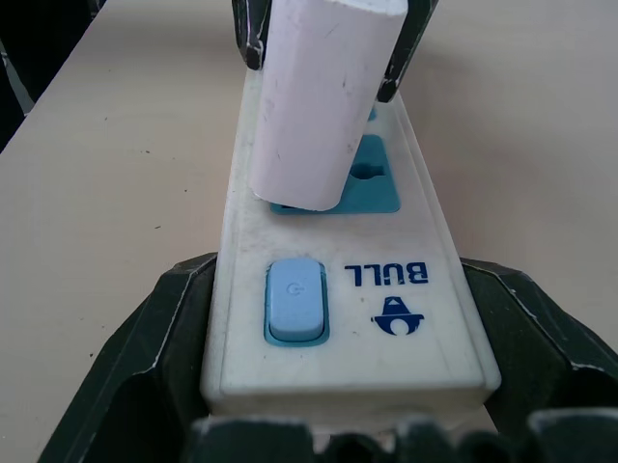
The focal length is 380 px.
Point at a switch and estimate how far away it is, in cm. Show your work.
Pixel: (294, 300)
Edges: (266, 300), (325, 300)
Size in the image = 325 − 266 = 59 px
Real size ≈ 1.2 cm
Distance = focal length × real size / size in the image = 380 × 1.2 / 59 = 7.7 cm
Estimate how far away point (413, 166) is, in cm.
10.8
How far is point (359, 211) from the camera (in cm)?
9.6
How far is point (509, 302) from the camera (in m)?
0.072
